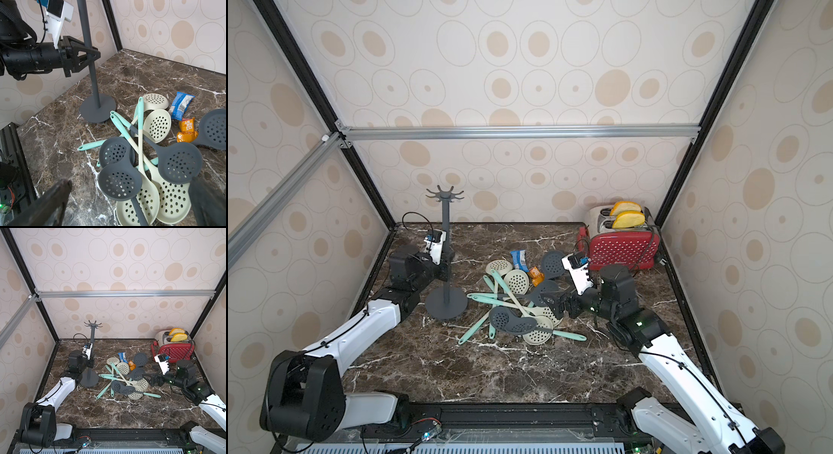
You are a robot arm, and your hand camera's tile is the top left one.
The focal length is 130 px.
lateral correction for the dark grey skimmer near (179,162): right
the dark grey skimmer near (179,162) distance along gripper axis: 6.2 in
